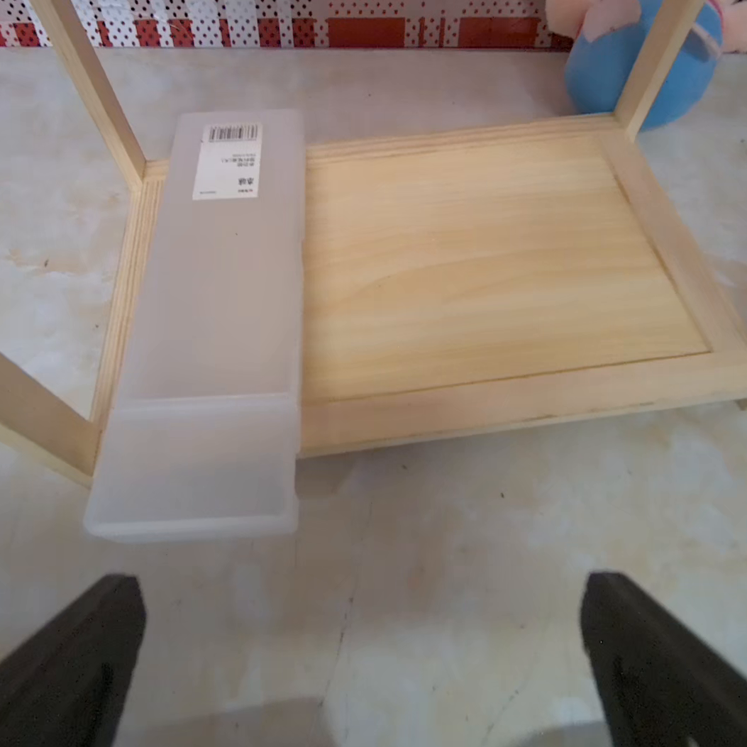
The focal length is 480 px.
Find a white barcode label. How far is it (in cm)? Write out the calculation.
Pixel: (230, 142)
Endpoints: (198, 160), (259, 163)
Apparent size = sqrt((259 - 198)**2 + (163 - 160)**2) = 61 px
True size ~ 3.2 cm
Distance from the camera = focal length * true size / apparent size = 480 * 3.2 / 61 = 25.2 cm
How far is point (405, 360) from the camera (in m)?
0.223
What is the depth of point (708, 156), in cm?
31.4
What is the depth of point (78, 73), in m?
0.226
